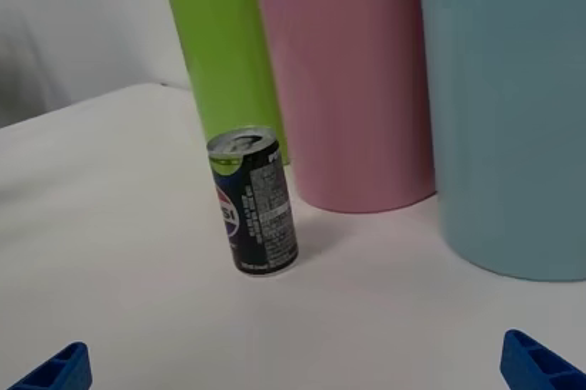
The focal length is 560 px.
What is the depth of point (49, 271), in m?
0.492
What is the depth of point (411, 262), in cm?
41.4
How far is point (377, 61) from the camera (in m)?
0.428
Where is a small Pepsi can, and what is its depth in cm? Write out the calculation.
Pixel: (249, 180)
Opposite edges: (238, 130), (273, 272)
Size in the image = √((273 − 238)² + (272 − 130)²) = 146 px
Actual size ≈ 11.0 cm
Depth = focal length × actual size ÷ size in the image = 560 × 11.0 ÷ 146 = 42.2 cm
